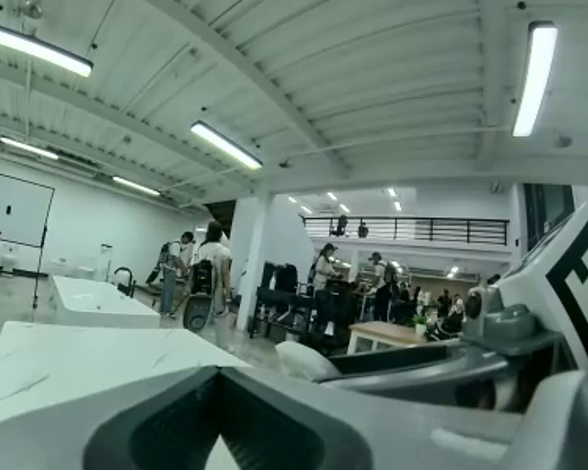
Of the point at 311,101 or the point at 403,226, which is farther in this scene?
the point at 403,226

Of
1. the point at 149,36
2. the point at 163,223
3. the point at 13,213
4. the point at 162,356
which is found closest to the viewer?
the point at 162,356

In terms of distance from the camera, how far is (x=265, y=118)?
2.746 meters

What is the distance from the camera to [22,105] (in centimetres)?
174.6

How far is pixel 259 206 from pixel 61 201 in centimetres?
398.4

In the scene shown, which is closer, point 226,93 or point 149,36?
point 149,36

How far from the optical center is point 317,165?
12.851 ft

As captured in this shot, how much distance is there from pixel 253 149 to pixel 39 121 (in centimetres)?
365.5

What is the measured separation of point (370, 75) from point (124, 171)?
4.448 metres

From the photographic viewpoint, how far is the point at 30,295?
6.743 feet

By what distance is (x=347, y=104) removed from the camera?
7.946ft

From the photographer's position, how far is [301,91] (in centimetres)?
228.1

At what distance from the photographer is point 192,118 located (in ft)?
8.901

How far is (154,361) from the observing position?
0.540 m

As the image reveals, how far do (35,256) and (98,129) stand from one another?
2.897 m

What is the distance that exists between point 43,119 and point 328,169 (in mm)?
4770

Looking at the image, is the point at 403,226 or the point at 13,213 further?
the point at 403,226

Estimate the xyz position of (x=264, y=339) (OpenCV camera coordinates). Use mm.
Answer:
(-432, 1754, 3778)

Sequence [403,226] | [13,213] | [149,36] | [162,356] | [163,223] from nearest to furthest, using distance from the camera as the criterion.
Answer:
[162,356] → [149,36] → [13,213] → [163,223] → [403,226]

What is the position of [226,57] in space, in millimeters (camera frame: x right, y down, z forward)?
(-444, -1453, 1627)

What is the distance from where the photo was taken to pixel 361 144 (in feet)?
10.447

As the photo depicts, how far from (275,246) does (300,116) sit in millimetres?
2752

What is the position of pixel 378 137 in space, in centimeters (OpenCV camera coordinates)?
(104.8, -115.3, 284.0)
